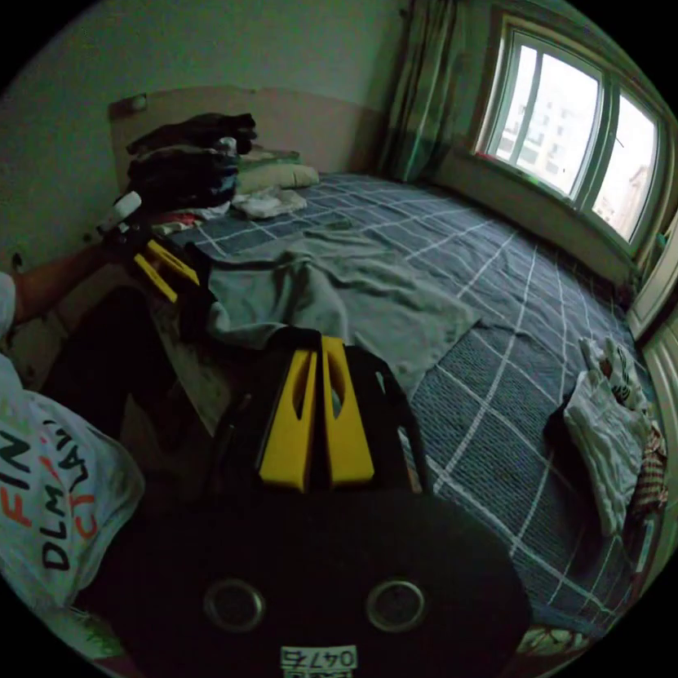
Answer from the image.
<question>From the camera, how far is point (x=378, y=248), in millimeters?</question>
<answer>Roughly 868 millimeters from the viewpoint.</answer>
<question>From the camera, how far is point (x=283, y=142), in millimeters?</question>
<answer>Roughly 1454 millimeters from the viewpoint.</answer>
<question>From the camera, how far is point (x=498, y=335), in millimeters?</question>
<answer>Roughly 663 millimeters from the viewpoint.</answer>
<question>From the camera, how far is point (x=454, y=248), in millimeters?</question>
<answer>Roughly 1048 millimeters from the viewpoint.</answer>
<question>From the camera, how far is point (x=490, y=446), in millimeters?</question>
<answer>Roughly 411 millimeters from the viewpoint.</answer>
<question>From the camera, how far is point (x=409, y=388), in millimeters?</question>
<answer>Roughly 470 millimeters from the viewpoint.</answer>
